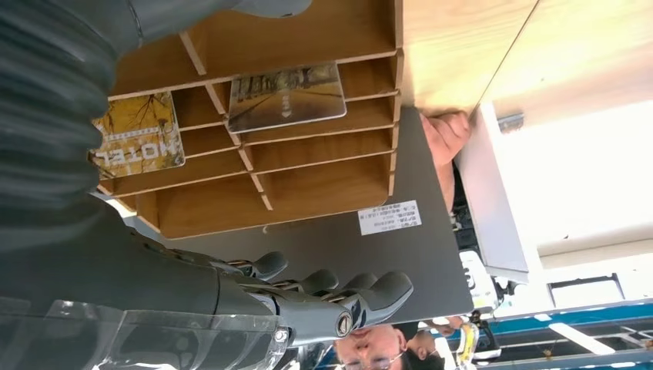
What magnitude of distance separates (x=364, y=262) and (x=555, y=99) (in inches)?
18.08

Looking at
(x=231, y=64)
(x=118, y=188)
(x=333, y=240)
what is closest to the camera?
(x=231, y=64)

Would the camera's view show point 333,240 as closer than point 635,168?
Yes

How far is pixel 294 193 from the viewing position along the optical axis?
0.963 ft

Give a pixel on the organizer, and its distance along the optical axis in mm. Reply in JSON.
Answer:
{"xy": [308, 181], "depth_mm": 296}

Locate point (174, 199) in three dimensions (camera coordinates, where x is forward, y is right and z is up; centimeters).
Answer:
(29.7, -13.5, -0.9)

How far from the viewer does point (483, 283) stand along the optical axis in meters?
2.100

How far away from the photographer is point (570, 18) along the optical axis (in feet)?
1.112

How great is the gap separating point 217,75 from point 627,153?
2.667ft

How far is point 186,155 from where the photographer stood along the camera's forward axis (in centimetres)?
22.1

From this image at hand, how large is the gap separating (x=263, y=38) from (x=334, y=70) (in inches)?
1.69

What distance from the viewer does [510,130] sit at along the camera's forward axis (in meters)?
0.674

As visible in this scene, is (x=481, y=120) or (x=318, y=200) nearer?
(x=318, y=200)

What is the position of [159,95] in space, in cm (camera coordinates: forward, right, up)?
(19.7, -9.9, 5.5)

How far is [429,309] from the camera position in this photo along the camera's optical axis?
336 millimetres

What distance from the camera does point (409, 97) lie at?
0.455 metres

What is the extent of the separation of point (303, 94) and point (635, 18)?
16.77 inches

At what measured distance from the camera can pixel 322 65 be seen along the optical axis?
180mm
